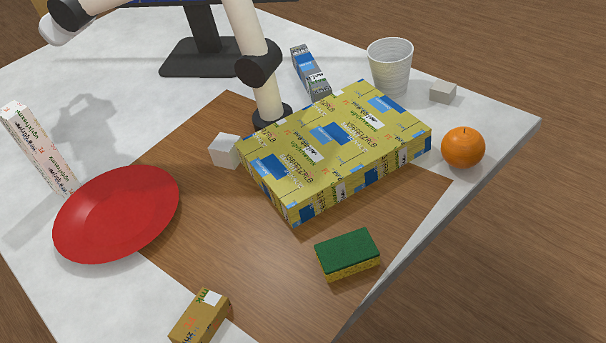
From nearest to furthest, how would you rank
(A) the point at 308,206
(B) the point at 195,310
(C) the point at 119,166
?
1. (B) the point at 195,310
2. (A) the point at 308,206
3. (C) the point at 119,166

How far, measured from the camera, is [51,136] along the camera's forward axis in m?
1.11

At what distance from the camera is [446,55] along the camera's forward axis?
89.25 inches

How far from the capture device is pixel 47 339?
154.6 centimetres

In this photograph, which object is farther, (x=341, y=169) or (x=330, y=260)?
(x=341, y=169)

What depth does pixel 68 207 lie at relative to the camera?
91.2 centimetres

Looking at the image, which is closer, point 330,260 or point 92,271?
point 330,260

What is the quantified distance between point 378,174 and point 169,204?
36.8 centimetres

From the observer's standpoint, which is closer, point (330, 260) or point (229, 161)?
point (330, 260)

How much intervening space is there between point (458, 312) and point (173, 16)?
1162 millimetres

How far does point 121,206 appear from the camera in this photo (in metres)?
0.91

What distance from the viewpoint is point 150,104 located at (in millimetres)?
1134

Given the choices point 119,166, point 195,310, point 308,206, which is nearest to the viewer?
point 195,310

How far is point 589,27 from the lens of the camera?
7.372ft

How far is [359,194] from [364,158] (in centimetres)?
6.1

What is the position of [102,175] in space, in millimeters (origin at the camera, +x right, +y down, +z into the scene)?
(-384, 8, 956)

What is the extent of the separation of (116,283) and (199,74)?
55.7 cm

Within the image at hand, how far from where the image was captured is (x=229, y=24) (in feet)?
4.41

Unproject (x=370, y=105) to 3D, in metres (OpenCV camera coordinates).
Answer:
(0.126, -0.123, 0.929)

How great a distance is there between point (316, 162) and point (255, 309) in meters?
0.26

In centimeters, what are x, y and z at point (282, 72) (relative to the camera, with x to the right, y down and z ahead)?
(-4.7, -22.6, 114.2)

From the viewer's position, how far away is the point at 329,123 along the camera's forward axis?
0.91 meters

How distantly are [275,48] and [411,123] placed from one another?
0.28m
